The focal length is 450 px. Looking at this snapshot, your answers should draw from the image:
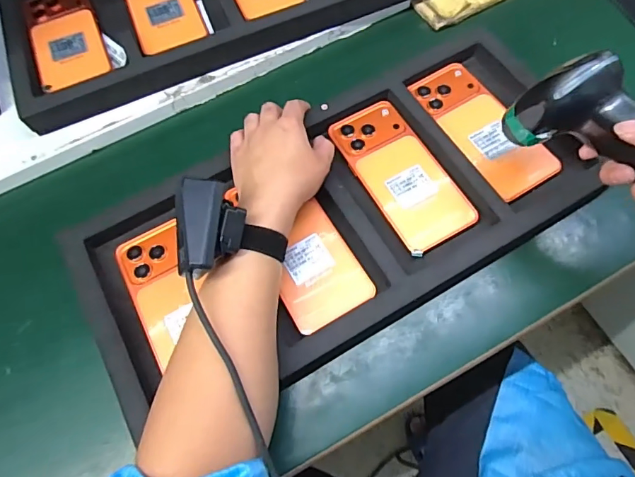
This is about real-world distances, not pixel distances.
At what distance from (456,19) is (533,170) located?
221 mm

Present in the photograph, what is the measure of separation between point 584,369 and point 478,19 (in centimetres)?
91.8

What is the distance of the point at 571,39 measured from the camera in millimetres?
521

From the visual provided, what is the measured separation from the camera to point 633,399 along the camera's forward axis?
1.05 meters

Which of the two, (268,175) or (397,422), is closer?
(268,175)

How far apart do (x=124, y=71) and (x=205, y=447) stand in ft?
1.29

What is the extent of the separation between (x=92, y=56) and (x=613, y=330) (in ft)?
3.80

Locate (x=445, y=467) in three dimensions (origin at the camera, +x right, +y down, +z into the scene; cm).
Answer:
(15.4, 27.5, 54.1)

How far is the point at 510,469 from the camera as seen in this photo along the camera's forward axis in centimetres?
49.7

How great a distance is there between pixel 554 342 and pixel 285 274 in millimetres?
972

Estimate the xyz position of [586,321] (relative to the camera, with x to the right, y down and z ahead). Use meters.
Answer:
(0.662, 0.204, 1.107)

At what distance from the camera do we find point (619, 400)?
106.1 cm

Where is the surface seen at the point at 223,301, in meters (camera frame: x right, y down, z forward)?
(-0.068, 0.045, 0.325)

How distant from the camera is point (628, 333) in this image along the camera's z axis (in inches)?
39.52

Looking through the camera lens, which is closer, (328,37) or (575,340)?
(328,37)

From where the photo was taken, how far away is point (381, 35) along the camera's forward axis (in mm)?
532

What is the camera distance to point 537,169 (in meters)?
0.44

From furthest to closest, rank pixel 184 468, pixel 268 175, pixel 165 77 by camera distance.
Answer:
1. pixel 165 77
2. pixel 268 175
3. pixel 184 468

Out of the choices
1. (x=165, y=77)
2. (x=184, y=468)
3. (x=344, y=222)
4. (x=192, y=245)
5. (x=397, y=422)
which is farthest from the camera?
(x=397, y=422)

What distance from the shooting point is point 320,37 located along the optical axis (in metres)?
0.52

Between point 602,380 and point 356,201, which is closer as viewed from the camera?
point 356,201

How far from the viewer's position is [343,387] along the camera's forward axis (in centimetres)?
38.1

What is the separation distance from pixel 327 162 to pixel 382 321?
0.491 feet
